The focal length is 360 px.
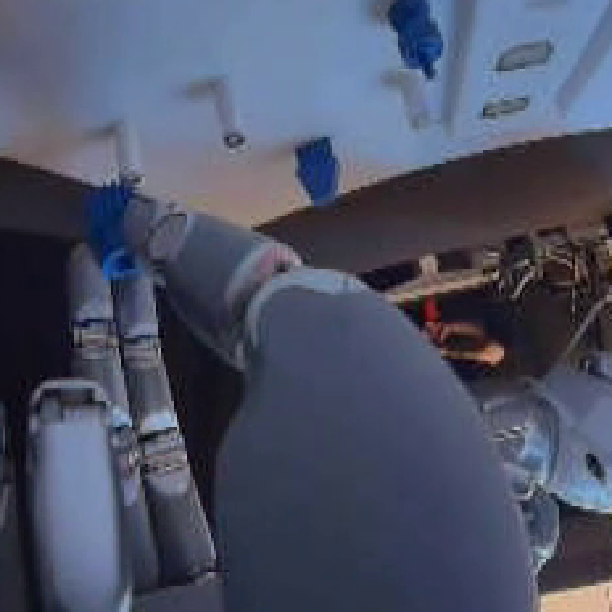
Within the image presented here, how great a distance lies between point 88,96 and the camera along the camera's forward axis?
9.8 cm

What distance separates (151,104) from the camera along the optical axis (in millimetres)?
115

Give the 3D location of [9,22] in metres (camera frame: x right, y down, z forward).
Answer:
(-0.069, -0.062, 0.060)

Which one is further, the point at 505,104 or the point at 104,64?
the point at 505,104

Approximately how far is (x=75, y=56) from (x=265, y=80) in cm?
6.6

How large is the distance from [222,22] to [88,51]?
0.039 m

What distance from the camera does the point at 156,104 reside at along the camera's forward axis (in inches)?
4.58

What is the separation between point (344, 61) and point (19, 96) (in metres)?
0.111

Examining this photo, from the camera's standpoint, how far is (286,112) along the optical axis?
147 millimetres

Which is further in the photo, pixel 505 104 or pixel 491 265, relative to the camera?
pixel 491 265

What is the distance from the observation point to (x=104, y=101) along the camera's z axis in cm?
10.4

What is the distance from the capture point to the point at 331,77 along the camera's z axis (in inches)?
5.21

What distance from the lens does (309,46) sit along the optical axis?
0.373 ft

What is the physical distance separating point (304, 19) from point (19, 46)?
83mm

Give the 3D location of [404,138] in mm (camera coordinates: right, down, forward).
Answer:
(57, -75, 194)

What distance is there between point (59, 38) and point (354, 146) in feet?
0.491

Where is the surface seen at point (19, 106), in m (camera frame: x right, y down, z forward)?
(-0.088, -0.057, 0.086)

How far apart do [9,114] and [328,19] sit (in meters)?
0.106

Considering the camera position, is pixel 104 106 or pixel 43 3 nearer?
pixel 43 3

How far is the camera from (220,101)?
0.394 feet

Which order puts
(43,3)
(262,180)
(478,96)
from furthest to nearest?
(262,180) → (478,96) → (43,3)

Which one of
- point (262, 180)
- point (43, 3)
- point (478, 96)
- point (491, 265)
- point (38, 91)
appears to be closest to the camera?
point (43, 3)

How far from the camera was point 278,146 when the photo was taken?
17.3cm
